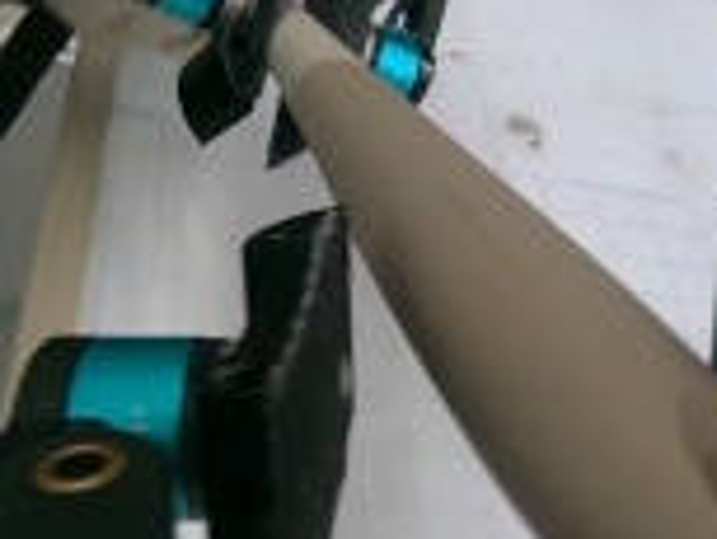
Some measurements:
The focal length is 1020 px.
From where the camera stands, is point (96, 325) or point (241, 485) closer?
point (241, 485)
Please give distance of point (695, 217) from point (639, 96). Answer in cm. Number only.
8.2
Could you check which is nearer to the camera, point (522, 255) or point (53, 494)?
point (53, 494)
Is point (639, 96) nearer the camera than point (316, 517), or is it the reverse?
point (316, 517)
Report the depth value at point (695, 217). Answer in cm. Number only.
42.7
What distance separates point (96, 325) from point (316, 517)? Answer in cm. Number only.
22.6
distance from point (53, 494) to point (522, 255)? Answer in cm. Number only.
4.8
